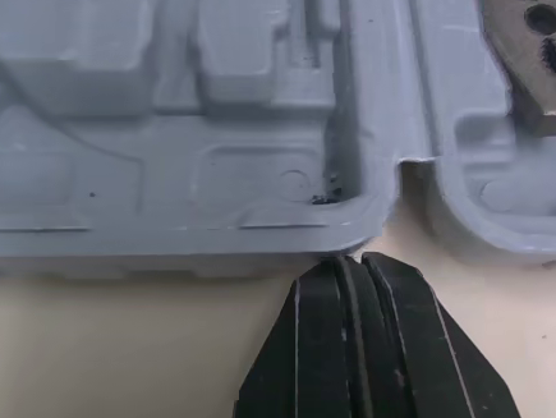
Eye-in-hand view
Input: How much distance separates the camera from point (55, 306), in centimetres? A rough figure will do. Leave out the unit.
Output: 10
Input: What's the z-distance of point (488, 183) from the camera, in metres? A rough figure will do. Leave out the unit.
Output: 0.10
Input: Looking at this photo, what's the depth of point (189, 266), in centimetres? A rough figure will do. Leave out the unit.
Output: 9
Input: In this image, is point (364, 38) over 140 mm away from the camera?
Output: nope
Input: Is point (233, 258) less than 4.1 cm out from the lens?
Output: nope
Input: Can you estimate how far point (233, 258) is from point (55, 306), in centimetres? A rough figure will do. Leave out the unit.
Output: 4
